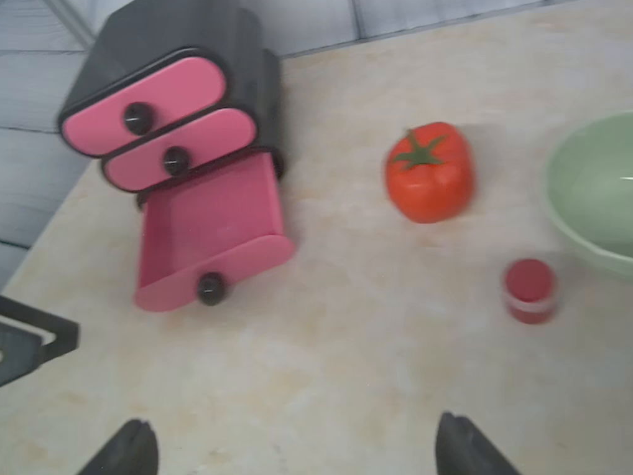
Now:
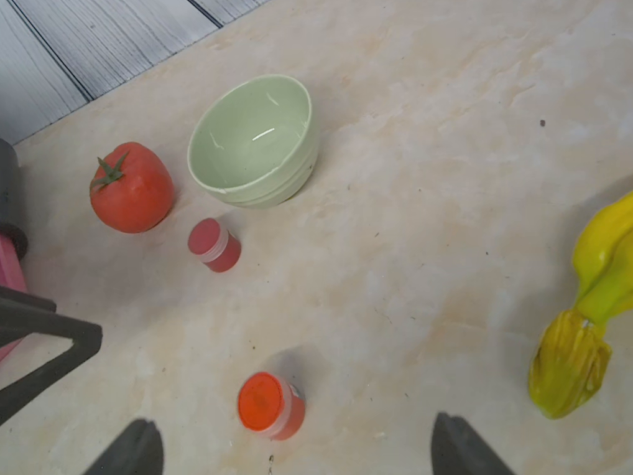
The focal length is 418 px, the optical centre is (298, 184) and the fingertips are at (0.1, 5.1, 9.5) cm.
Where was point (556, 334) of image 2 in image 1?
out of view
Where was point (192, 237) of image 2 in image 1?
[510, 272]
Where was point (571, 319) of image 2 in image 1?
out of view
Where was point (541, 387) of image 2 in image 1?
out of view
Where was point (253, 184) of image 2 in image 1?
out of view
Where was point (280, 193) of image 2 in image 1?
out of view
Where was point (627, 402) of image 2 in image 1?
out of view
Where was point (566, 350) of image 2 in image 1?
out of view
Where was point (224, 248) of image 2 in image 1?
[552, 305]
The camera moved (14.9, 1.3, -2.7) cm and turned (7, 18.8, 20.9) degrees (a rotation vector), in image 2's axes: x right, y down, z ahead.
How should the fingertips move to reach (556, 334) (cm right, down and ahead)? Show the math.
In image 1: out of view, so can't triangulate
Estimated depth ≈ 19.4 cm
Right of the camera ≈ 12.0 cm
Down from the camera ≈ 6.5 cm
Offset = (right, down, depth) - fingertips = (12.0, 6.5, 19.4) - (0.1, 5.1, 9.5) = (11.9, 1.4, 9.9) cm
Would the fingertips close on that exact spot? no
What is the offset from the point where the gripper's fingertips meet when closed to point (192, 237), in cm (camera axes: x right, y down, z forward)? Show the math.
In image 1: (510, 272)
Lens distortion: small
Without the rotation = (510, 272) rotated by (-7, -18.8, -20.9) degrees = (387, 262)
Shift in x = 387 - 192 = 195 px
Pixels from centre = 387 - 298 = 89 px
Depth = (focal length * move right - pixels from centre * move ahead) / shift = (418 * 14.9 - 89 * (-2.7)) / 195 = (6228.2 - (-240.3)) / 195 = 6468.5 / 195 = 33.2 cm
Right of the camera ≈ -8.4 cm
Down from the camera ≈ 3.9 cm
Offset = (right, down, depth) - fingertips = (-8.4, 3.9, 33.2) - (0.1, 5.1, 9.5) = (-8.5, -1.2, 23.7) cm
Would the fingertips close on that exact spot? no
